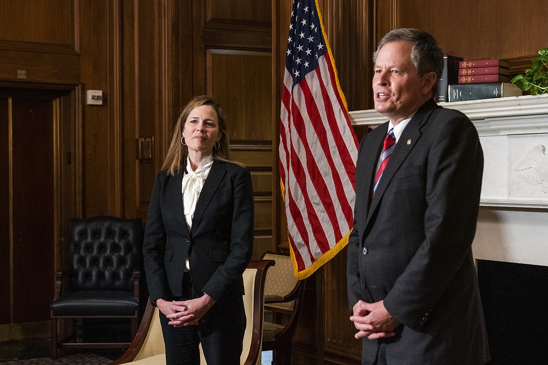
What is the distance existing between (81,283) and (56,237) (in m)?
0.76

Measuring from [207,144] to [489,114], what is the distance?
1.42 metres

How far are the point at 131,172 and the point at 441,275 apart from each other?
15.8ft

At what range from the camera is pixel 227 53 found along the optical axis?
19.2ft

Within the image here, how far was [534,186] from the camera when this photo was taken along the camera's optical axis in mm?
2889

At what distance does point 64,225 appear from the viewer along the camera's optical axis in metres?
5.77

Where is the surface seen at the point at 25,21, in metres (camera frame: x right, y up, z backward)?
(-2.32, 1.50, -5.53)

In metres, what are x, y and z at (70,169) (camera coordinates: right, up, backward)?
(-1.99, 0.13, -5.79)

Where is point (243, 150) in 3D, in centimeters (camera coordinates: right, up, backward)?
(-31, 32, -596)

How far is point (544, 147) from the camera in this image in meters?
2.83

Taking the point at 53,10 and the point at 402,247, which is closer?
the point at 402,247

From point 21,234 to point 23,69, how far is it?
61.1 inches

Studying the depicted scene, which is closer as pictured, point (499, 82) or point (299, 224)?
point (499, 82)

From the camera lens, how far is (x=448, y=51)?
3461mm

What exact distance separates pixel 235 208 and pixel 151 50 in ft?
12.9

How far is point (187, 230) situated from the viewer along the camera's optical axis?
226 cm

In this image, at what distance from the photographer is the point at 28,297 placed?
18.7 ft

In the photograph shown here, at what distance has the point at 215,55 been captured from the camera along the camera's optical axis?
5812mm

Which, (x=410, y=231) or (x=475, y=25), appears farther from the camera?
(x=475, y=25)

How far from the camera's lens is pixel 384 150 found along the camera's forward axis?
1.76 metres

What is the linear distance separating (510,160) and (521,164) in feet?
0.20

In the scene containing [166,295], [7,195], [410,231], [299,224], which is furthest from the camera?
[7,195]

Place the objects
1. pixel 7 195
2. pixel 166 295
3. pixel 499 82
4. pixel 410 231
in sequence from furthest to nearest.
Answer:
pixel 7 195 > pixel 499 82 > pixel 166 295 > pixel 410 231
